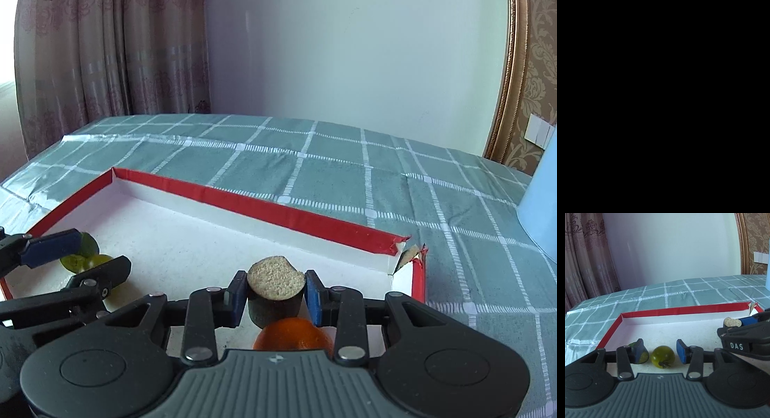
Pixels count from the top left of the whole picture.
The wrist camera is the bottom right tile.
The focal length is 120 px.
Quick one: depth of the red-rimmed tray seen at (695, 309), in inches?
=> 9.7 inches
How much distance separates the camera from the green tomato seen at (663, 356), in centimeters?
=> 15.4 centimeters
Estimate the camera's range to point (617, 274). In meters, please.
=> 1.146 meters
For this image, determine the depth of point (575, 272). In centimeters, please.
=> 63.9 centimeters
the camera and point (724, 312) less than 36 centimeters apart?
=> yep
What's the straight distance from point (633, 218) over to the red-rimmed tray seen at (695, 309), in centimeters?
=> 110.4 centimeters
